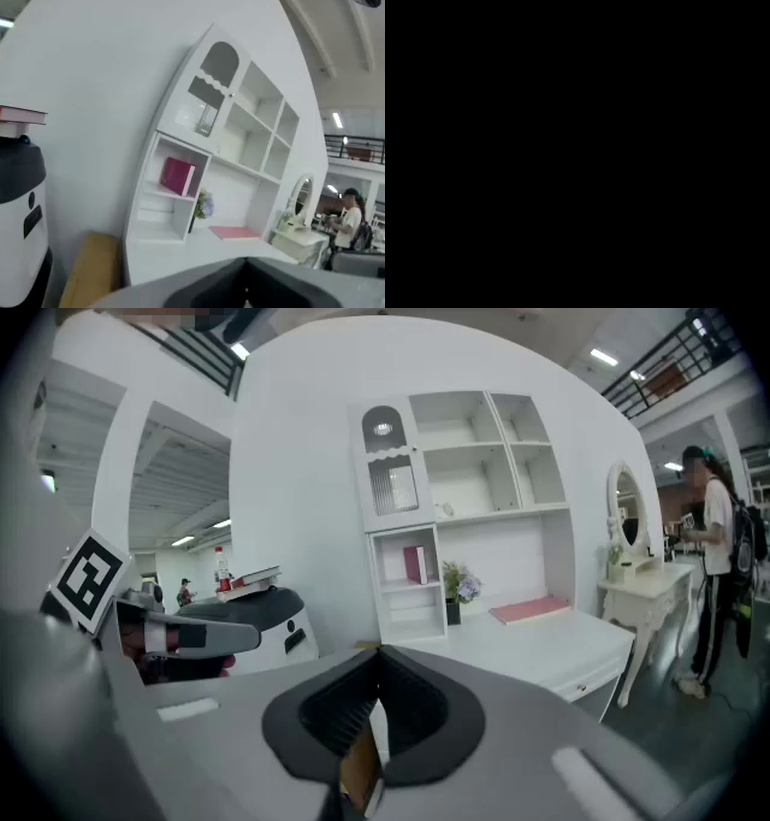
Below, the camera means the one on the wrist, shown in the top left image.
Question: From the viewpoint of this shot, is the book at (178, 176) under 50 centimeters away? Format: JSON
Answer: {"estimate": false}

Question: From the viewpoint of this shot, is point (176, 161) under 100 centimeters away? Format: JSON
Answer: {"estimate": true}

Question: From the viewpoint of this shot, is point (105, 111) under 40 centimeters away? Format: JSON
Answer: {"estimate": false}

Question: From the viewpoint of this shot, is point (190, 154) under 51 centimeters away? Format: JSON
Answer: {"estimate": false}

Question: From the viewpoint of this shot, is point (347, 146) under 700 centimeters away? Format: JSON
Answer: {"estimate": true}

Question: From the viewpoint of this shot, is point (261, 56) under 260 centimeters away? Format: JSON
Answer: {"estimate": true}

